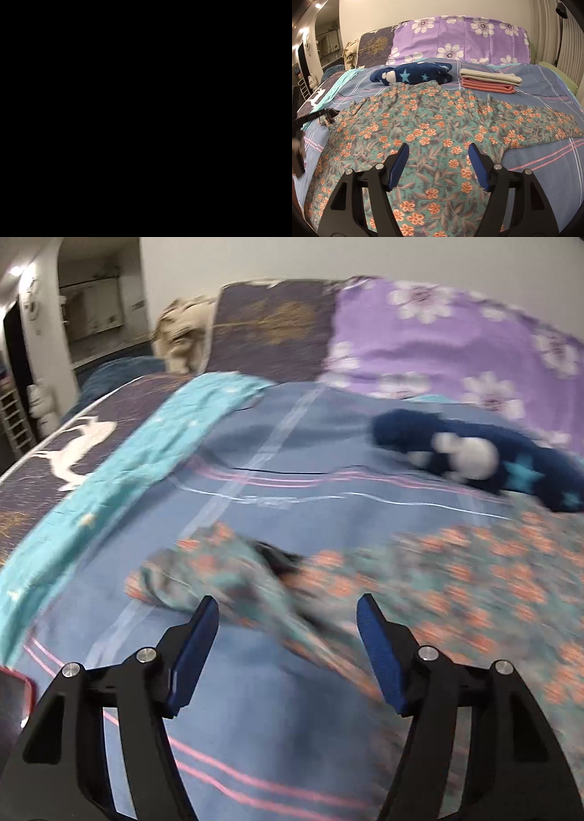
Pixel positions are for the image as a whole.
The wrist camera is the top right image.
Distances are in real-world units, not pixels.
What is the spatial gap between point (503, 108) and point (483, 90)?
10.8cm

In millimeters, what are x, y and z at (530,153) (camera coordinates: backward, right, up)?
(-159, 186, -76)

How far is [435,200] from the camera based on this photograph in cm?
12.4

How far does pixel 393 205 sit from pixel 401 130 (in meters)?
0.155

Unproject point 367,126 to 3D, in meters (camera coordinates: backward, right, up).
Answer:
(-0.242, -0.177, -0.028)

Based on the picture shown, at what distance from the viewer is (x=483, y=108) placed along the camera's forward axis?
25.3cm

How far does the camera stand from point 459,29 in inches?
31.60

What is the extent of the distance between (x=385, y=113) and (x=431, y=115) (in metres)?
0.119

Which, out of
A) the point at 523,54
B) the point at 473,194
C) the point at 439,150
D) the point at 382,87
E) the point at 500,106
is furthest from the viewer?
the point at 523,54

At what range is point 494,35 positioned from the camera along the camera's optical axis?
769 millimetres

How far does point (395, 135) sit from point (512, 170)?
0.235 meters

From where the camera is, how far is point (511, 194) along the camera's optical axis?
116mm

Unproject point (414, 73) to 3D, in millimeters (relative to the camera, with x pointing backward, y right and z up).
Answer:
(-398, -90, 159)

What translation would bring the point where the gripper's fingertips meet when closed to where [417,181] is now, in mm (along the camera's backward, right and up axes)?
(-17, -32, -62)

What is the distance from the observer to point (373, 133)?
21.9cm

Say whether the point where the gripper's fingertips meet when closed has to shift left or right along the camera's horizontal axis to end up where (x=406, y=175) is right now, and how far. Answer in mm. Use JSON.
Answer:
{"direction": "left", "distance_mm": 49}

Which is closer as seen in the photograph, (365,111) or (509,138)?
(509,138)

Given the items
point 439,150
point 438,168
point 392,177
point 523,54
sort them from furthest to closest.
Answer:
point 523,54 → point 439,150 → point 438,168 → point 392,177

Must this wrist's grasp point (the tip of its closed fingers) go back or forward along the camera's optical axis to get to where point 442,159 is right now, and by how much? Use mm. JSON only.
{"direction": "forward", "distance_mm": 48}

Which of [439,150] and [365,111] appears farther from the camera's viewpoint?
[365,111]

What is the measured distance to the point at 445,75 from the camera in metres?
0.462

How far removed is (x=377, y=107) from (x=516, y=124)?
373 mm

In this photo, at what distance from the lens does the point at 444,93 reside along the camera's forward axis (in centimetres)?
32.7

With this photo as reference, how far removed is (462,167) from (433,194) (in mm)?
62

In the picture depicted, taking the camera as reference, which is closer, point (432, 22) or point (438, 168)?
point (438, 168)

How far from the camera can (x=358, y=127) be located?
24.1 cm

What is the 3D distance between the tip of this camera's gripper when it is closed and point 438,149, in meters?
0.067
